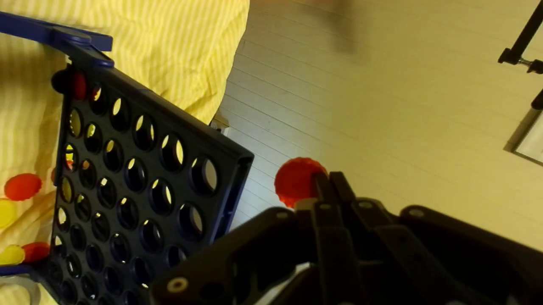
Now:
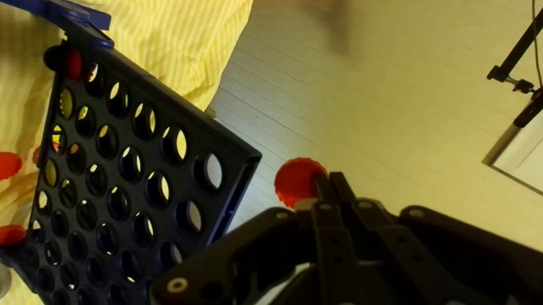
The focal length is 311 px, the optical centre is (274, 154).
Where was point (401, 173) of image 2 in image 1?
[419, 167]
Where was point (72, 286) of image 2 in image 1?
[93, 296]
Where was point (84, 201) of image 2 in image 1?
[98, 214]
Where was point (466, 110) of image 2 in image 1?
[481, 97]
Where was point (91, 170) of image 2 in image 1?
[102, 184]
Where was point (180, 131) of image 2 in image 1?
[177, 139]
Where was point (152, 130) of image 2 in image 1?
[152, 141]
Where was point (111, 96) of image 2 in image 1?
[114, 112]
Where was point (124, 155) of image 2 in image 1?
[129, 166]
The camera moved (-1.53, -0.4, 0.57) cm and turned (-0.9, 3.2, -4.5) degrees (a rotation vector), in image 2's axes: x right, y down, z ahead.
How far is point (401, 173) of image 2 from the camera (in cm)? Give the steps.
In image 1: (419, 167)
Lens distortion: small
Corrected for the turn = (419, 167) rotated by (0.9, -3.2, 4.5) degrees = (397, 172)
Shift in x = 397 − 401 = -4 px, too small to triangulate
Depth ≈ 140.2 cm
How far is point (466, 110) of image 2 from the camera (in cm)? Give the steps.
In image 1: (481, 97)
Lens distortion: small
Corrected for the turn = (481, 97) rotated by (0.9, -3.2, 4.5) degrees = (461, 109)
Shift in x = 461 − 466 = -5 px, too small to triangulate
Depth ≈ 124.7 cm
